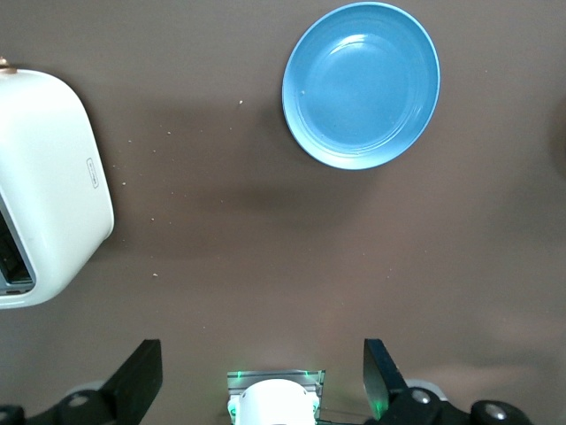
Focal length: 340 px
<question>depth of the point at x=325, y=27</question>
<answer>0.396 m</answer>
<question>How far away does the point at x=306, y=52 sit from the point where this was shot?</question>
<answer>0.408 m</answer>
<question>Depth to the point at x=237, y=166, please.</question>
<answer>0.480 m</answer>
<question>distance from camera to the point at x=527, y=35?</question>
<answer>0.432 m</answer>
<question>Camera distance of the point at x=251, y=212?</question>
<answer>0.514 m</answer>
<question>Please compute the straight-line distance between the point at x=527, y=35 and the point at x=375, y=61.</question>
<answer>0.199 m</answer>
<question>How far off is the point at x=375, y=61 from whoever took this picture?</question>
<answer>0.426 m</answer>
